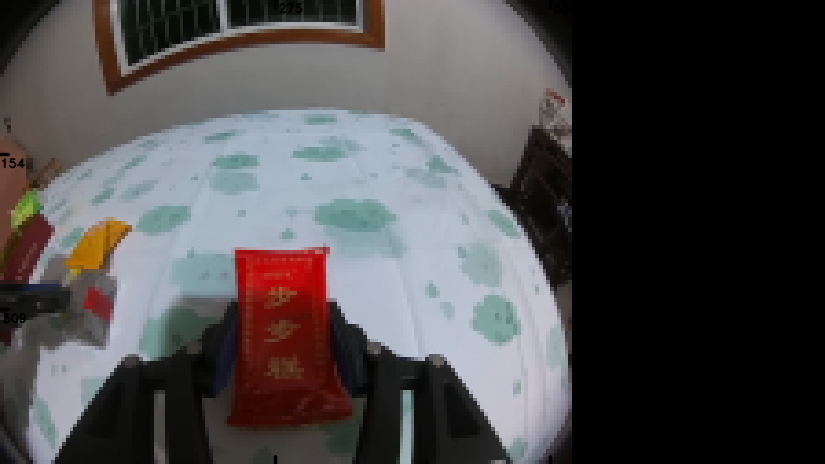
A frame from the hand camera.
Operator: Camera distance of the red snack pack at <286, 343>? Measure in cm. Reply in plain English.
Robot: Around 9.8 centimetres.
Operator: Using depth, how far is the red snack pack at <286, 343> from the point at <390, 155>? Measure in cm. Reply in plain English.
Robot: They're about 27.6 centimetres apart.
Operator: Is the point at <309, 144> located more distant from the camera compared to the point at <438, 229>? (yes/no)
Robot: yes
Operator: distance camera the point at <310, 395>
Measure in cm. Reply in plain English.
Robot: About 8.0 centimetres.
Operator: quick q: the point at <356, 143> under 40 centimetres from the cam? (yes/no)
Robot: yes
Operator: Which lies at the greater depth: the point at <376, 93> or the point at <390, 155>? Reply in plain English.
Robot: The point at <376, 93> lies farther out.
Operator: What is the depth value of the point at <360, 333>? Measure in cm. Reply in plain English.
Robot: It's 8.3 centimetres away.
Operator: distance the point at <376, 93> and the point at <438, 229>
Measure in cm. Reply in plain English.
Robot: Around 106.7 centimetres.
